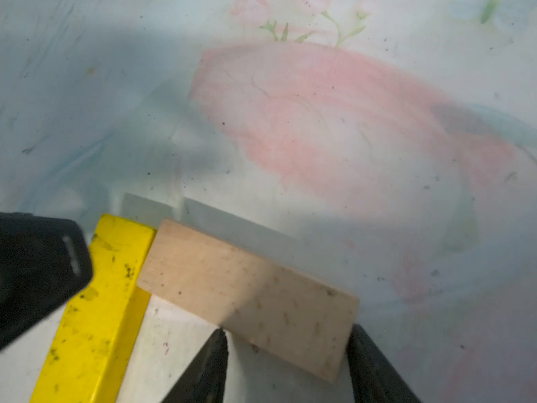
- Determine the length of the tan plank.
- 88 millimetres
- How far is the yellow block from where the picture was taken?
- 96 millimetres
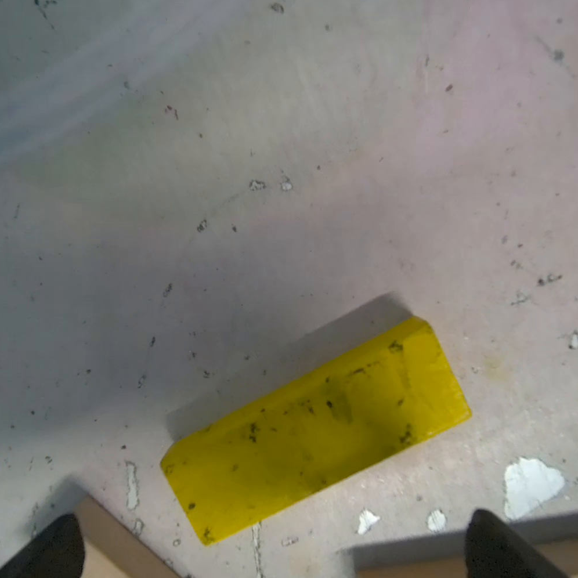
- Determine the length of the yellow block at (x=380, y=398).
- 90 millimetres
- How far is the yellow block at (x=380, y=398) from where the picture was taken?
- 114 millimetres
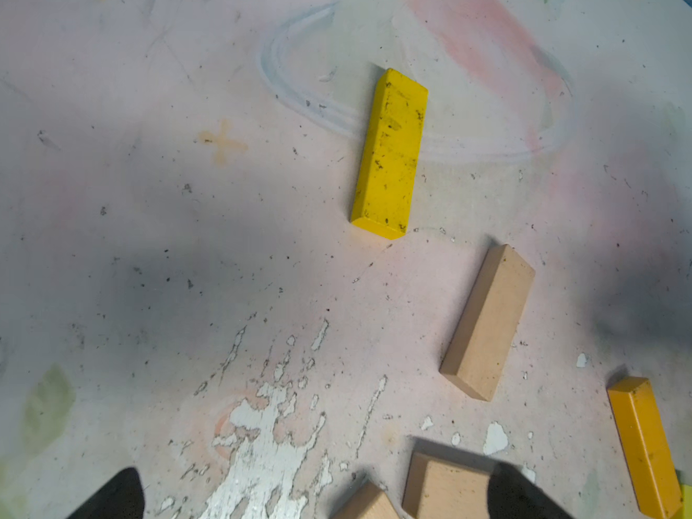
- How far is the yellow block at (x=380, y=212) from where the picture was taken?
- 194 millimetres
